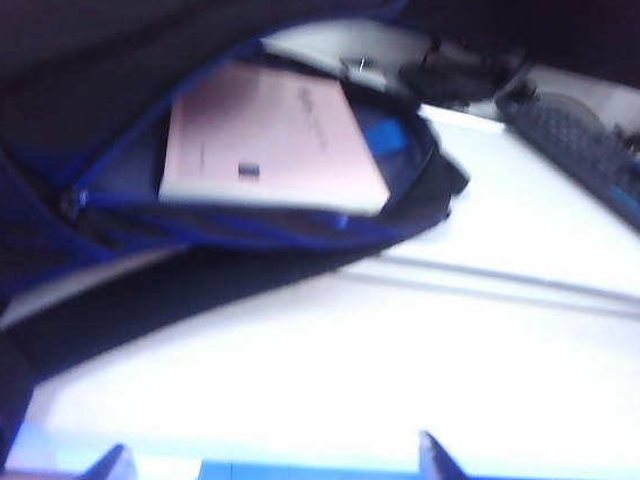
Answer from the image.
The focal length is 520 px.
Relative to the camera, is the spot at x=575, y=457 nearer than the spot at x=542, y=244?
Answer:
yes
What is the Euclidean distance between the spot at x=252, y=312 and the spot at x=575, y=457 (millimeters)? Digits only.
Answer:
258
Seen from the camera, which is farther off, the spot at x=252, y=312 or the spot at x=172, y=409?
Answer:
spot at x=252, y=312
